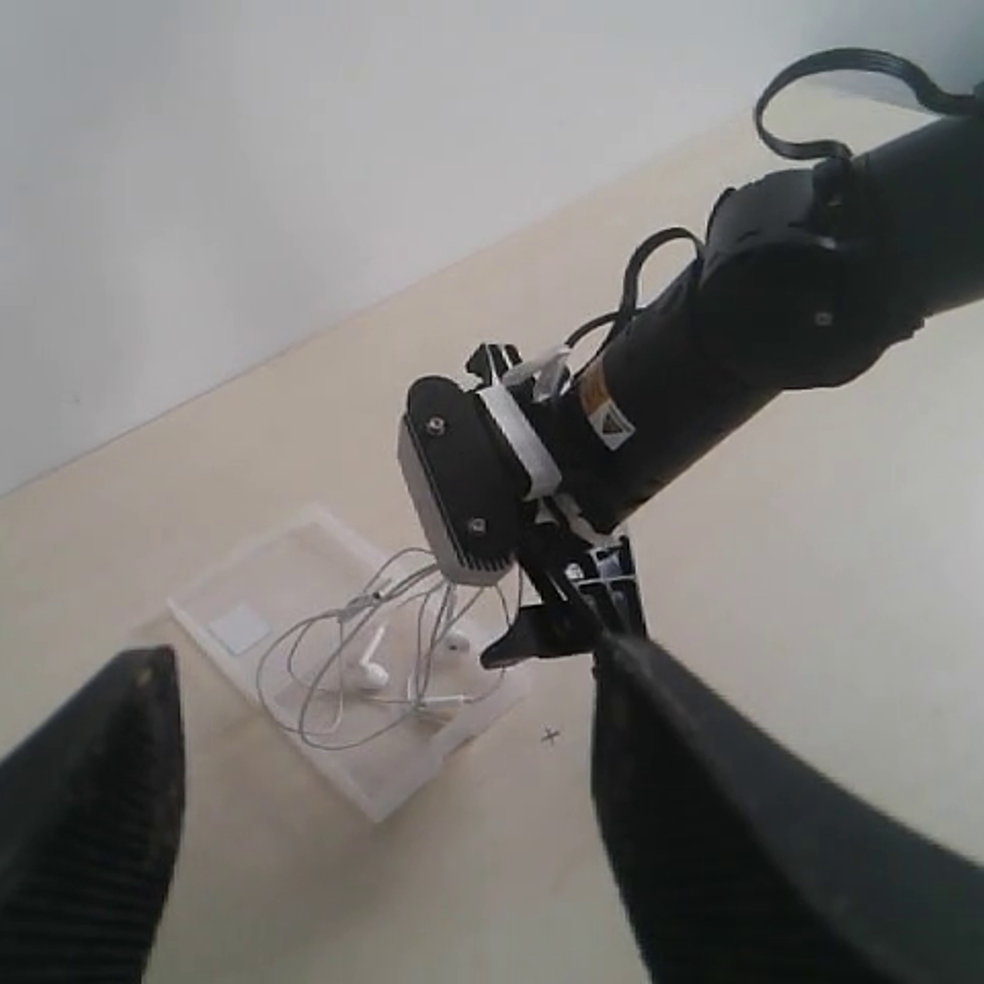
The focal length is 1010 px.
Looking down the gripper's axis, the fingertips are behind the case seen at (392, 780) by 0.300 m.
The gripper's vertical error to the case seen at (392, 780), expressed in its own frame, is 0.250 m down.
